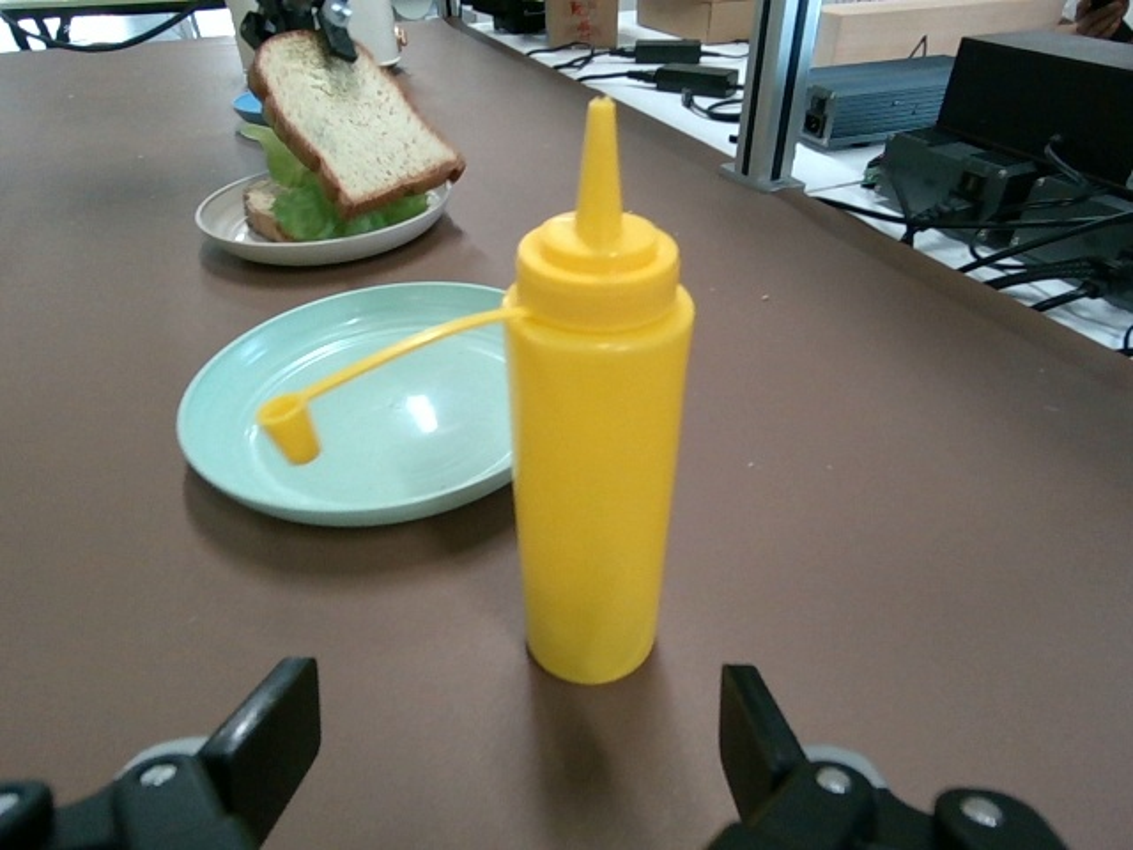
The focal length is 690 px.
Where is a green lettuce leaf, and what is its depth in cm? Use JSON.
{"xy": [308, 204], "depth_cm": 50.6}
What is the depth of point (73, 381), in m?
0.39
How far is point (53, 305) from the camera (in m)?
0.46
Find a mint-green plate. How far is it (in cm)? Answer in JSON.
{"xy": [354, 445], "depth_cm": 33.0}
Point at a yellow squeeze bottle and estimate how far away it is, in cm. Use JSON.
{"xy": [602, 463], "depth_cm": 16.6}
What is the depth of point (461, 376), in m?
0.38
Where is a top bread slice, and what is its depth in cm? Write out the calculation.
Pixel: (354, 115)
Edge pixels: (272, 38), (409, 193)
Apparent size = √((409 − 272)² + (193 − 38)²) = 207 px
Physical size ≈ 14.5 cm
Distance = focal length × physical size / apparent size = 690 × 14.5 / 207 = 48.3 cm
